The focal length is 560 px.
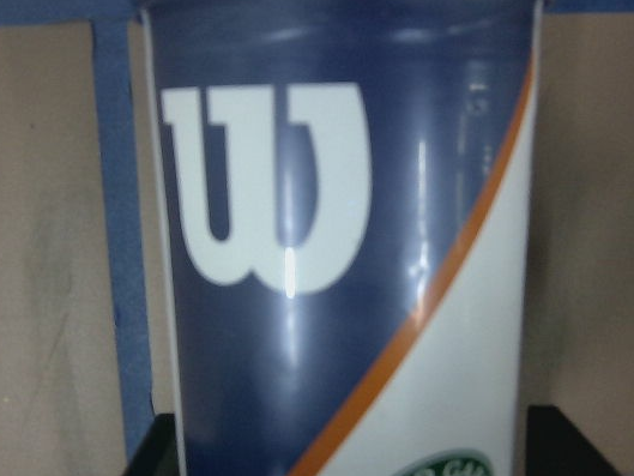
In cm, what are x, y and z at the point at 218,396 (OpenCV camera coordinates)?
(-1.6, 2.6, 9.4)

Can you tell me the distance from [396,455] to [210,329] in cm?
3.6

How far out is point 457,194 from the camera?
0.271ft

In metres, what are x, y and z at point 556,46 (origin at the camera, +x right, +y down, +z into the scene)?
(0.064, -0.051, 0.147)

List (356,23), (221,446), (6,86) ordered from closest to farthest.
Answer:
1. (356,23)
2. (221,446)
3. (6,86)

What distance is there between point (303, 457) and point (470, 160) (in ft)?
0.175

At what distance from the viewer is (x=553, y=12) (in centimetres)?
14.5

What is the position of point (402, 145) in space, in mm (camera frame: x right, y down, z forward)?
(12, -13, 78)

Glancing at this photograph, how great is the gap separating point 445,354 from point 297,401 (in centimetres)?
2.4

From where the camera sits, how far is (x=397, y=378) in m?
0.087

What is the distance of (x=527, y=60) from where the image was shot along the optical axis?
88 mm

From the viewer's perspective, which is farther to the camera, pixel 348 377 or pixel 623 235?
pixel 623 235

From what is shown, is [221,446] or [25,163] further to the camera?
[25,163]

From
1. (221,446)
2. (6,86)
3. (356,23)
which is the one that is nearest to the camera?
(356,23)

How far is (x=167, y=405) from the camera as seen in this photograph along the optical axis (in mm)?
170

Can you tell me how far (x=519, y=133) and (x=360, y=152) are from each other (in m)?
0.029

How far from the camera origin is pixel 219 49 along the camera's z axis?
0.078 metres

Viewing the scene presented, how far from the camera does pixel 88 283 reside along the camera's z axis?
0.527 ft

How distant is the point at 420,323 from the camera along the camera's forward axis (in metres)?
0.085

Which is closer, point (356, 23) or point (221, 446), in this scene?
point (356, 23)

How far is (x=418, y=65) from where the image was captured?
0.076 metres

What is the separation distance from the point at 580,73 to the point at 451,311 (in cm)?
9.7

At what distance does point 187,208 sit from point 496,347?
0.183 ft
